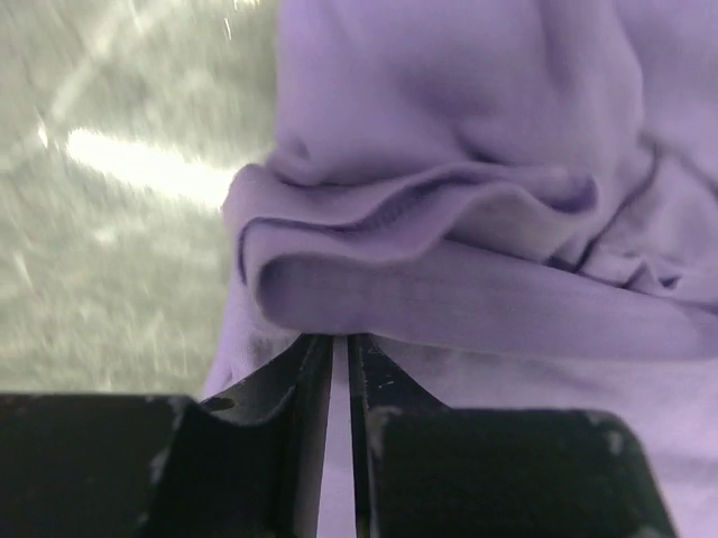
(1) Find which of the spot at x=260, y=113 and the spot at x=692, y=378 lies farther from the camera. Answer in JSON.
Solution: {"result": "spot at x=692, y=378"}
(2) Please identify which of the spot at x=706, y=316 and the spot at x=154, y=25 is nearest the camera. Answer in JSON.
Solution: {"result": "spot at x=154, y=25"}
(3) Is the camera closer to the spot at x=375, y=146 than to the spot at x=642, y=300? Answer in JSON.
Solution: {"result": true}
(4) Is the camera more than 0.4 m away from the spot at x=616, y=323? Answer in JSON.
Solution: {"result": false}
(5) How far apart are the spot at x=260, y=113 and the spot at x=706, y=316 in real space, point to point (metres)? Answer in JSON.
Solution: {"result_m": 0.175}
